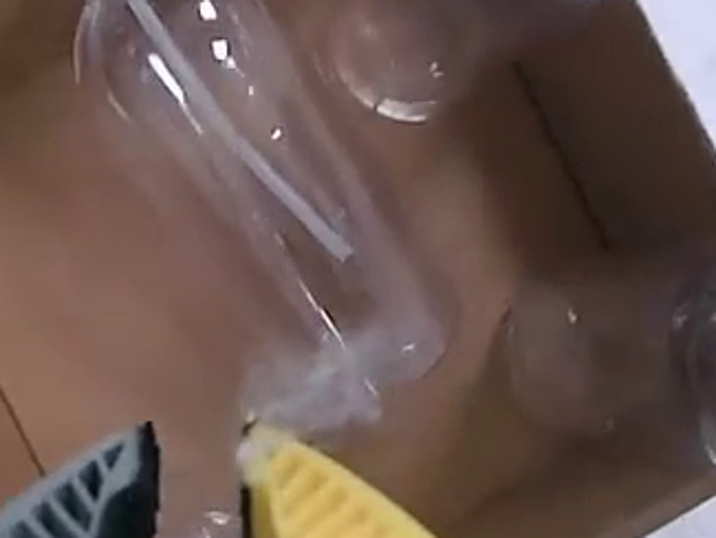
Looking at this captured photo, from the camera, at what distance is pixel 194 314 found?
0.781ft

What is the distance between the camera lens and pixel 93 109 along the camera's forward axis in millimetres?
237

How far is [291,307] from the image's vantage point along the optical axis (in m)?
0.242

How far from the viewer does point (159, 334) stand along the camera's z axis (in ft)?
0.774

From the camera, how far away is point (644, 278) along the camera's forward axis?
236mm

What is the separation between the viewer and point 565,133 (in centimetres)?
25.6

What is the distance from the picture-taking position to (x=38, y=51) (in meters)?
0.222

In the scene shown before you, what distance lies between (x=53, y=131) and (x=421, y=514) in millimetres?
130

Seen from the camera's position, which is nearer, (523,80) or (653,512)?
(653,512)

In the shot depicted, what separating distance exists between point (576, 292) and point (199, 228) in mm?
94

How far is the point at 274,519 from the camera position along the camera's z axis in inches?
4.49

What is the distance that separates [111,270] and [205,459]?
51mm

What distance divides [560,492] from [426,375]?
41 millimetres

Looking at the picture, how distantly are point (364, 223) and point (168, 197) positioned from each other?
49 mm

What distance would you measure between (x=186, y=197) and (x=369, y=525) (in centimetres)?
14.2

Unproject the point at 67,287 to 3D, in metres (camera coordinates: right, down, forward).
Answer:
(-0.070, 0.004, 0.232)

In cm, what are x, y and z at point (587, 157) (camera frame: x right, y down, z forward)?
(5.5, -2.7, 25.2)

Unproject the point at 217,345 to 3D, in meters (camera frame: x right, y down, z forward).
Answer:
(-0.034, 0.019, 0.239)

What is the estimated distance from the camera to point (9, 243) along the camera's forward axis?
230 millimetres
